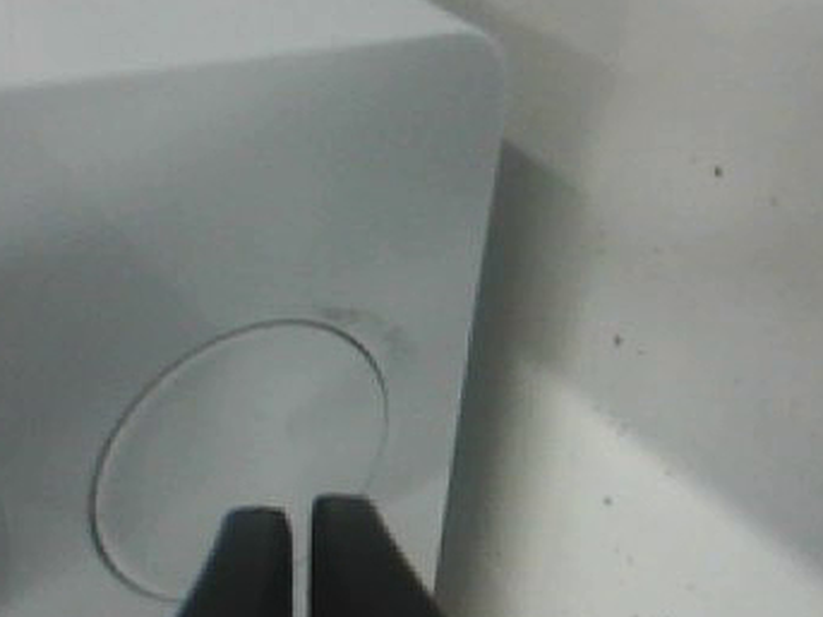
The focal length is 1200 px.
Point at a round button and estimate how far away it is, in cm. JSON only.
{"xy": [269, 416], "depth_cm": 12.6}
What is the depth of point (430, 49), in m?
0.12
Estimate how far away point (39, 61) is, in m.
0.10
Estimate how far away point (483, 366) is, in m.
0.16
